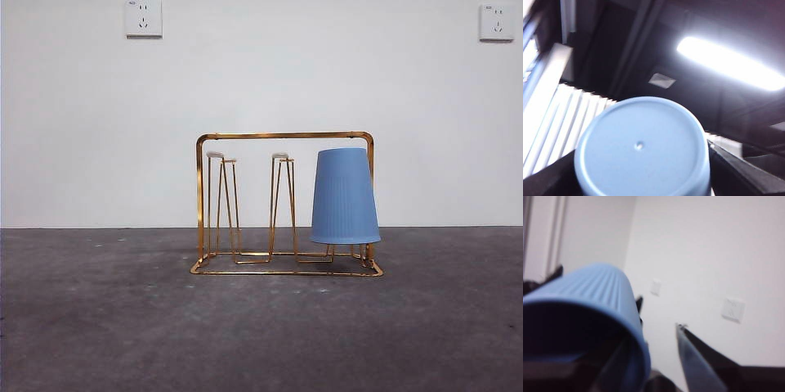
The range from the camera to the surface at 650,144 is 98 millimetres.
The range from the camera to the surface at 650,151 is 96 millimetres.
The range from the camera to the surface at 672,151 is 95 millimetres.
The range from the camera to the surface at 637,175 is 89 millimetres.
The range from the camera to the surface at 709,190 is 96 millimetres.
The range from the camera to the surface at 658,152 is 95 millimetres.
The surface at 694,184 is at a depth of 85 millimetres.
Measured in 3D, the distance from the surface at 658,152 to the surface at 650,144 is 5 millimetres.
